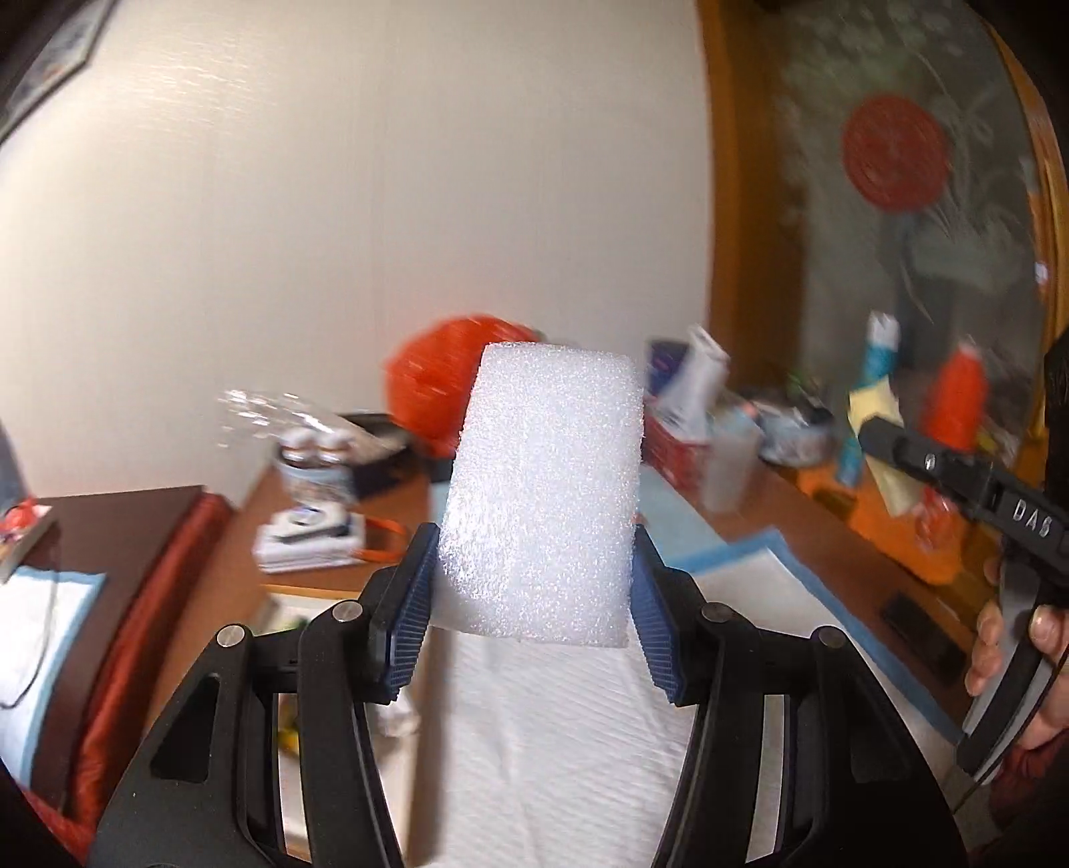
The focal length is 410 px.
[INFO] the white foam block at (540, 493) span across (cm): 5.0
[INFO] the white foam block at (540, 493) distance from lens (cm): 10.3
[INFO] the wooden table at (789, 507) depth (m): 0.601
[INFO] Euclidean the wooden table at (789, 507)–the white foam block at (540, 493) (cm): 67.6
